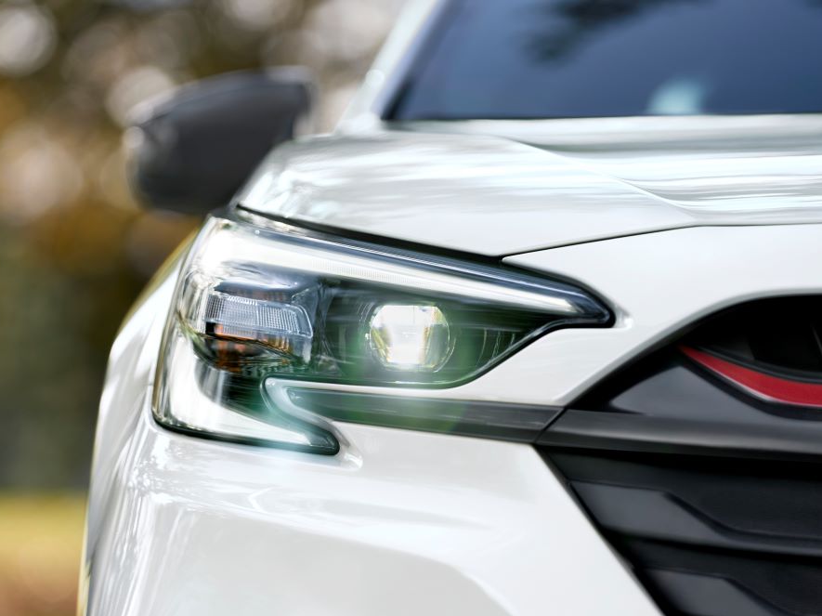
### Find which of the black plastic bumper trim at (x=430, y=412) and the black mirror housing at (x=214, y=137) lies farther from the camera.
It's the black mirror housing.

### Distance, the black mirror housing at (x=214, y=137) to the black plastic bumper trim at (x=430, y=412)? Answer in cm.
Estimated: 84 centimetres.

